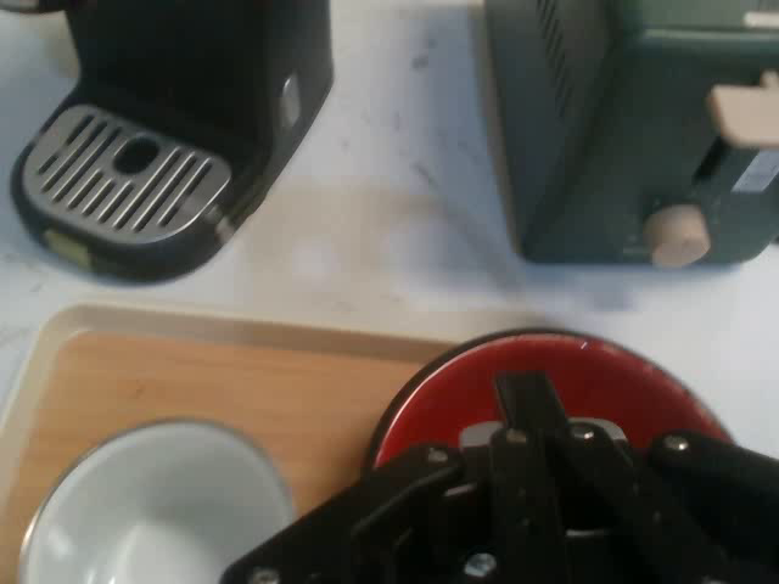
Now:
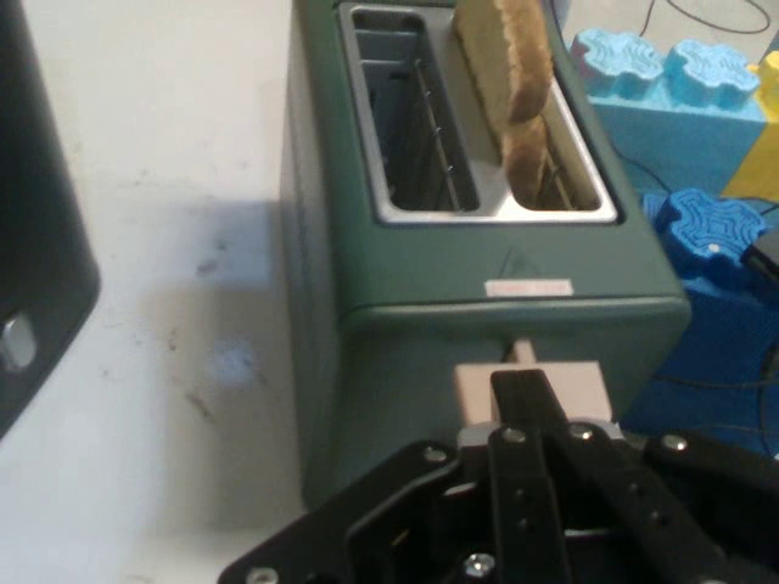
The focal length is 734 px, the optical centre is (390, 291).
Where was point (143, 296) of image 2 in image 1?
[368, 84]
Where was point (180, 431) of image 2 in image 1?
[411, 193]
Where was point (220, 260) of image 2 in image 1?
[432, 56]
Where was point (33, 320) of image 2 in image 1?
[300, 83]
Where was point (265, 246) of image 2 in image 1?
[471, 45]
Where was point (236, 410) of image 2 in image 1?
[456, 180]
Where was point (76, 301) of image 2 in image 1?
[324, 77]
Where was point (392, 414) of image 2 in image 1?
[635, 147]
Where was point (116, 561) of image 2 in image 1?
[370, 284]
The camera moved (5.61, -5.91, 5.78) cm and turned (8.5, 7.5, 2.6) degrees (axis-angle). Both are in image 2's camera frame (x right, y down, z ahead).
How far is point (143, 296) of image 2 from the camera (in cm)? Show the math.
In image 1: (368, 84)
Lens distortion: small
Corrected for the turn = (368, 84) rotated by (-8.5, -7.5, -2.6) degrees = (266, 199)
Parallax in x = 266 − 143 = 123 px
Pixels from centre = 266 − 390 = -124 px
Depth = (focal length × move right − pixels from centre × move ahead) / parallax = (734 × 5.61 − (-124) × 5.78) / 123 = (4117.74 − (-716.72)) / 123 = 4834.46 / 123 = 39.3 cm
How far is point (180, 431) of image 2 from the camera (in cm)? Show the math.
In image 1: (411, 193)
Lens distortion: small
Corrected for the turn = (411, 193) rotated by (-8.5, -7.5, -2.6) degrees = (313, 304)
Parallax in x = 313 − 180 = 133 px
Pixels from centre = 313 − 390 = -77 px
Depth = (focal length × move right − pixels from centre × move ahead) / parallax = (734 × 5.61 − (-77) × 5.78) / 133 = (4117.74 − (-445.06)) / 133 = 4562.8 / 133 = 34.3 cm
